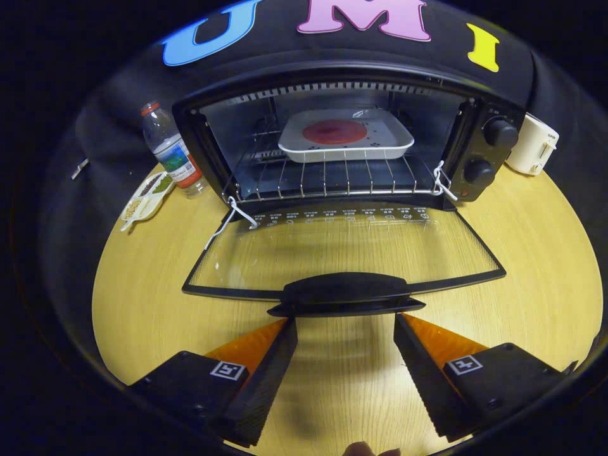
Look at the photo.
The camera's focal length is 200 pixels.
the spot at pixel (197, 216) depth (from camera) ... 11.4in
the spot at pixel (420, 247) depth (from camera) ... 7.9in
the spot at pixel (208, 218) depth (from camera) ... 11.1in
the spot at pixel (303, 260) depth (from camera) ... 8.3in
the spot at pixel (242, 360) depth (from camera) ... 3.3in
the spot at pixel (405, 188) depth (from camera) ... 8.3in
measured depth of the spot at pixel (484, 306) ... 5.2in
